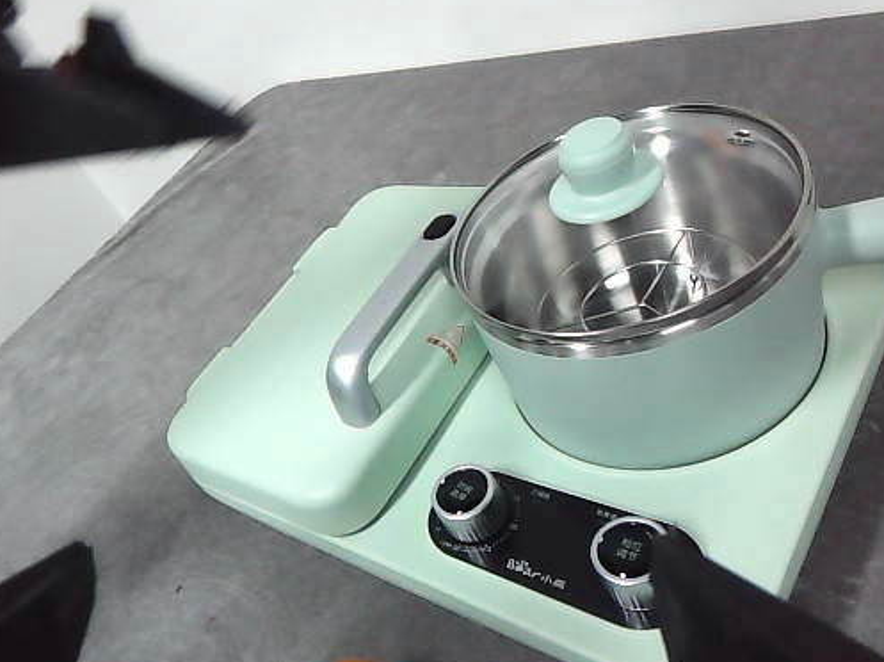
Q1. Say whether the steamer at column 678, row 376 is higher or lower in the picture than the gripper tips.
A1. higher

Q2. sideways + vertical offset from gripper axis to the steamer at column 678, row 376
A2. 12.5 cm to the right / 4.8 cm down

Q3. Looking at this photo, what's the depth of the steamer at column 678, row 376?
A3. about 32.8 cm

